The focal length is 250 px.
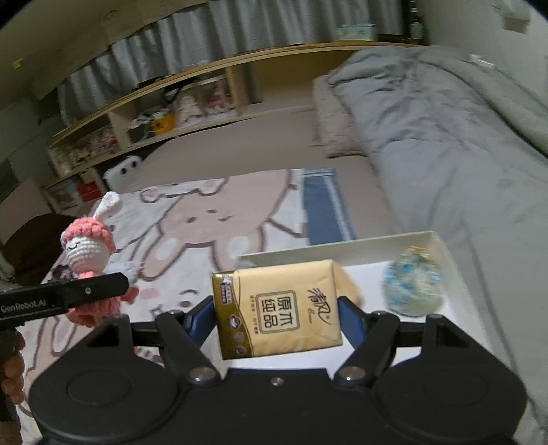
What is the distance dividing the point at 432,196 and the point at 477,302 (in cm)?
20.0

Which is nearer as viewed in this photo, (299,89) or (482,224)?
(482,224)

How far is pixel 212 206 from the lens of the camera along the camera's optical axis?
1.943 ft

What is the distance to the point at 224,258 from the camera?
461 millimetres

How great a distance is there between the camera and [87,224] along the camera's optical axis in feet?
0.557

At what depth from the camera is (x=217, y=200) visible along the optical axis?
60.6 cm

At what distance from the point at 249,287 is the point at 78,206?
194.6 cm

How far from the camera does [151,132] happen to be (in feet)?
3.808

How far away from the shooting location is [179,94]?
1037 mm

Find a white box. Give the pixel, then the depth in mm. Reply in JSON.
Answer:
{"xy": [445, 253], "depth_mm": 305}

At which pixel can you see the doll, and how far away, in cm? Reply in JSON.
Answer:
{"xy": [90, 260], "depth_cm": 16.8}

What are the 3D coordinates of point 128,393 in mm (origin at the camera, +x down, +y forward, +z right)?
(35, 42, -34)

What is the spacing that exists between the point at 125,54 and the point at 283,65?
38.22 inches

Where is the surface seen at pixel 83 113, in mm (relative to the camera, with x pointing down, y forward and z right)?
(-874, 1236, -1379)

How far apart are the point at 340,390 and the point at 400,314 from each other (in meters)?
0.302

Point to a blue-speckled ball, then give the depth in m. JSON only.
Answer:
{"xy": [413, 284], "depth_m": 0.302}

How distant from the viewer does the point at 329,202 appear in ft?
1.720

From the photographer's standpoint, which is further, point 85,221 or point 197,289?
point 197,289

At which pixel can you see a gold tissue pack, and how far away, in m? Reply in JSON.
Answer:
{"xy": [279, 308], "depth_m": 0.120}

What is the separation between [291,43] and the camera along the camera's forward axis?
3.365ft
